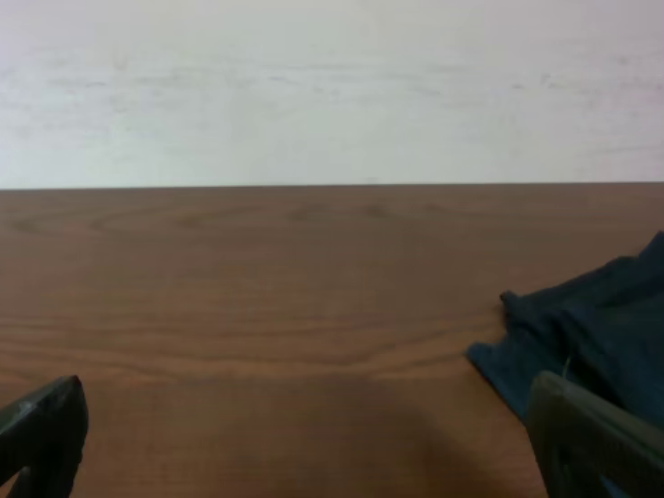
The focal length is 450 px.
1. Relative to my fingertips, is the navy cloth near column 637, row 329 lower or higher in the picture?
Higher.
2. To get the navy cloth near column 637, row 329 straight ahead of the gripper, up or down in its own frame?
Down.
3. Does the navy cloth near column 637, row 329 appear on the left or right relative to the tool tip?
Right.
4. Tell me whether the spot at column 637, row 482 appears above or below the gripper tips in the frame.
Below.
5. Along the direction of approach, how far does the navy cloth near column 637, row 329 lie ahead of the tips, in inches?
8.2 in.
